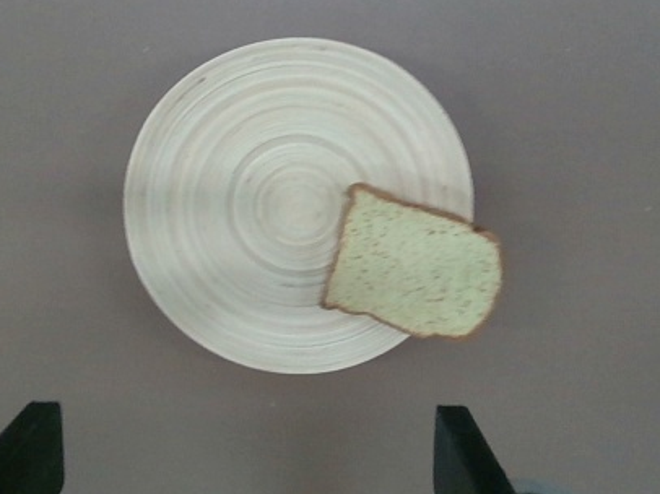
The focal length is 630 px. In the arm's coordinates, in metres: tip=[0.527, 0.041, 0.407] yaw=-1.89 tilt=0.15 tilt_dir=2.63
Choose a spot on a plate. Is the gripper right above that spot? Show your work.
Plate: at (247, 156)
Where the gripper would land: (291, 144)
Offset right in the image ≈ -0.039 m
Offset up in the image ≈ -0.011 m
Image right, in the arm's axes = (cos(yaw), sin(yaw)) = (cos(-1.89), sin(-1.89)) = (-0.314, -0.949)
Image up, in the arm's axes = (-sin(yaw), cos(yaw)) = (0.949, -0.314)
Move = offset right × image right + offset up × image up = -0.039 × (-0.314, -0.949) + (-0.011) × (0.949, -0.314) = (0.002, 0.040) m
Target = tip + move = (0.527, 0.041) + (0.002, 0.040) = (0.529, 0.081) m
Distance to move = √(0.002² + 0.040²) = 0.040 m
Lined up (within 0.02 m)? 0.040 ≥ 0.02, so no
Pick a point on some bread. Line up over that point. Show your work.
Bread: at (413, 268)
Where the gripper would land: (291, 144)
Offset right in the image ≈ 0.103 m
Offset up in the image ≈ -0.103 m
Image right, in the arm's axes = (cos(yaw), sin(yaw)) = (cos(-1.89), sin(-1.89)) = (-0.314, -0.949)
Image up, in the arm's axes = (-sin(yaw), cos(yaw)) = (0.949, -0.314)
Move = offset right × image right + offset up × image up = 0.103 × (-0.314, -0.949) + (-0.103) × (0.949, -0.314) = (-0.130, -0.065) m
Target = tip + move = (0.527, 0.041) + (-0.130, -0.065) = (0.397, -0.024) m
Distance to move = √((-0.130)² + (-0.065)²) = 0.145 m
Lined up already (within 0.02 m)? 0.145 ≥ 0.02, so no
